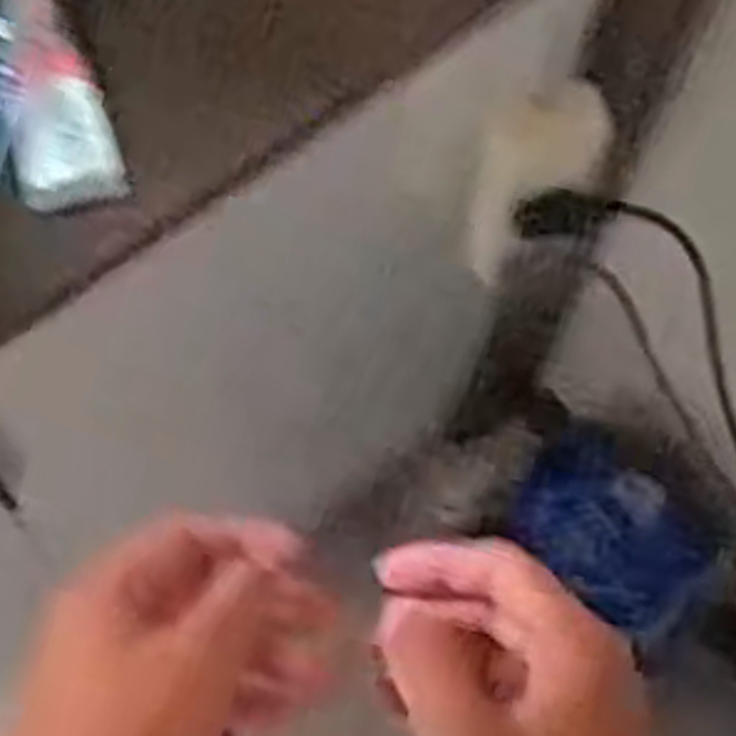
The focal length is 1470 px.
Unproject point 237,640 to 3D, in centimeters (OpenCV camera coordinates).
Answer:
(-3.8, 8.0, 42.7)

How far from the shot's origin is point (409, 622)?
447 mm

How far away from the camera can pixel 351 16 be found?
2.334ft

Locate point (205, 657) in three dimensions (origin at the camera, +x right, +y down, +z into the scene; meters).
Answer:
(-0.046, 0.082, 0.415)

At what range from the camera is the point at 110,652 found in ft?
1.345

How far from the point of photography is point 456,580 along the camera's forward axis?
0.449m

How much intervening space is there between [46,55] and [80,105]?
2.9cm

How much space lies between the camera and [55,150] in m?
0.607

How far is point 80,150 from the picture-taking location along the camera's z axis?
23.94 inches

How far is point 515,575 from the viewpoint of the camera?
1.442ft

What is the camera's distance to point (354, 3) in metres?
0.712

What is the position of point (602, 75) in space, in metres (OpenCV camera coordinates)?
(0.118, -0.148, 0.748)

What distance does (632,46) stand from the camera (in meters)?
0.737
